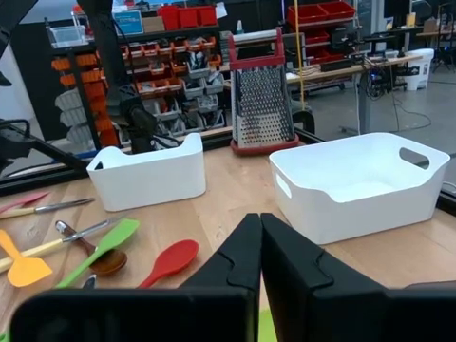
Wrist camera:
Operator: How far off are the gripper fingertips from the green spatula at pixel (122, 232) in inches?
Robot: It measures 14.2 inches.
Operator: How far to the left or right of where the gripper is pointing is the red spoon in inches?
Robot: 2.8 inches to the left to line up with the red spoon.
Operator: distance from fingertips to the yellow spatula at pixel (30, 269) in inches?
Robot: I estimate 14.5 inches.
Operator: How deep is the red spoon relative to the fingertips, in the gripper's pointing direction in inches?
Robot: Around 8.4 inches forward.
Operator: In the camera on the hand, the red spoon is how much up or down from the gripper center line in inches?
Robot: Move 6.6 inches down.
